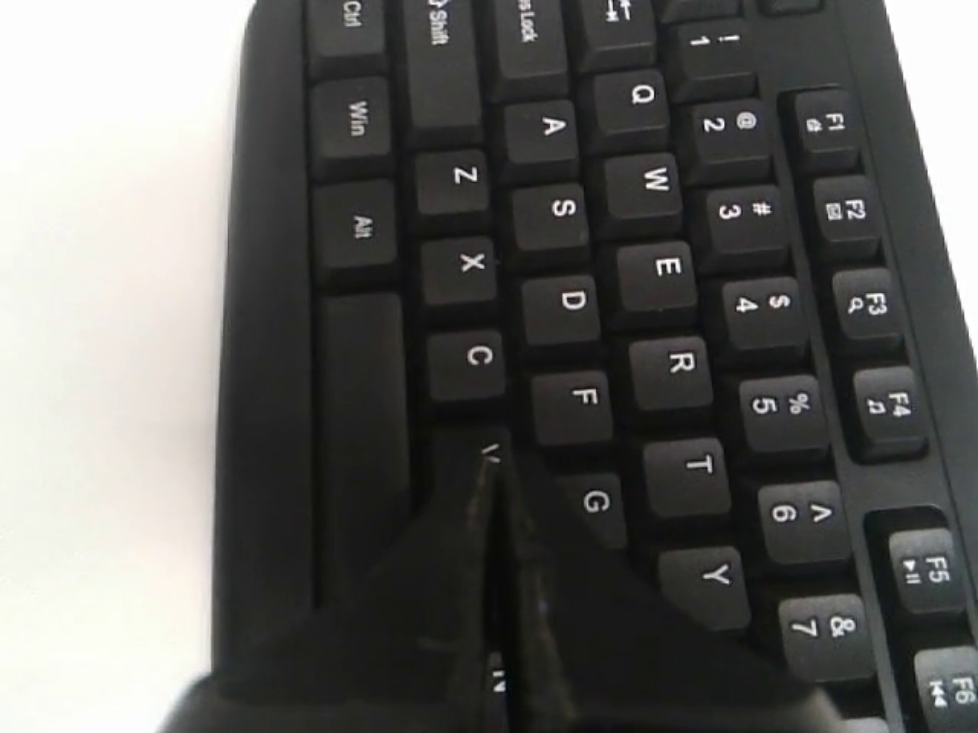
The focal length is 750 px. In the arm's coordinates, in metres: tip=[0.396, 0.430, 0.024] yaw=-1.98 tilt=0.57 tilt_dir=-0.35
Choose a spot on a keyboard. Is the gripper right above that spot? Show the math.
Keyboard: at (613, 274)
Where the gripper would land: (497, 539)
Gap right in the image ≈ 0.022 m
Gap up in the image ≈ 0.051 m
Image right, in the arm's axes = (cos(yaw), sin(yaw)) = (cos(-1.98), sin(-1.98)) = (-0.398, -0.917)
Image up, in the arm's axes = (-sin(yaw), cos(yaw)) = (0.917, -0.398)
Move = gap right · image right + gap up · image up = 0.022 · (-0.398, -0.917) + 0.051 · (0.917, -0.398) = (0.038, -0.040) m
New position = tip + move = (0.396, 0.430) + (0.038, -0.040) = (0.434, 0.390) m
Distance to move = √(0.038² + (-0.040)²) = 0.055 m
Lined up (within 0.02 m)? 0.055 ≥ 0.02, so no
